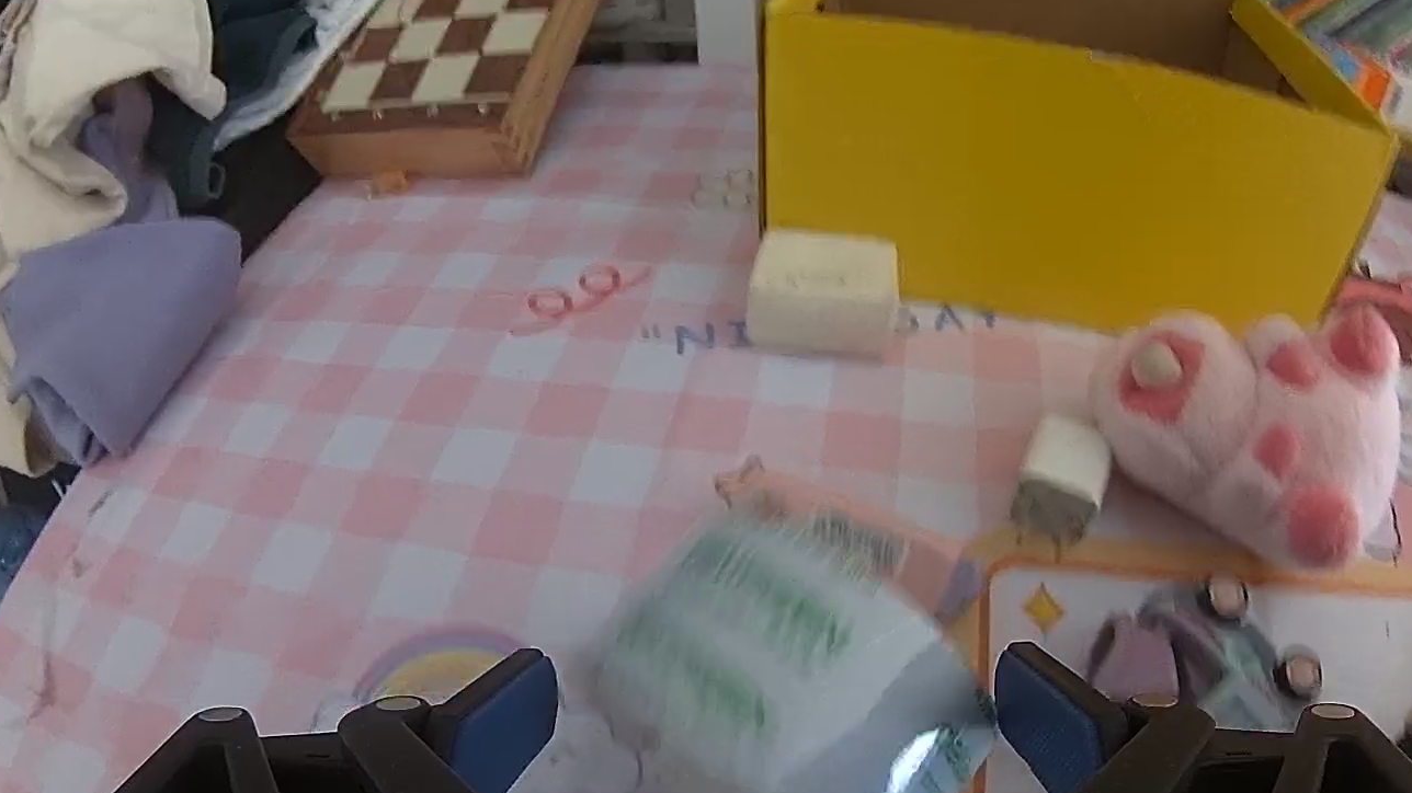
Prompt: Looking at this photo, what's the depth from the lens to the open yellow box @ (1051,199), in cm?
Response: 27.8 centimeters

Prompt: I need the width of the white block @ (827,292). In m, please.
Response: 0.055 meters

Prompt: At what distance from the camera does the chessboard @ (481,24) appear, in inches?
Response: 14.7 inches

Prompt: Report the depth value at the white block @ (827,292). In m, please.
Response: 0.285 meters

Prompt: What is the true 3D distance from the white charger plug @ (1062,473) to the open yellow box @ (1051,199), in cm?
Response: 11.0 centimeters

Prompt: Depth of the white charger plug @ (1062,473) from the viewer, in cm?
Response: 23.4 centimeters

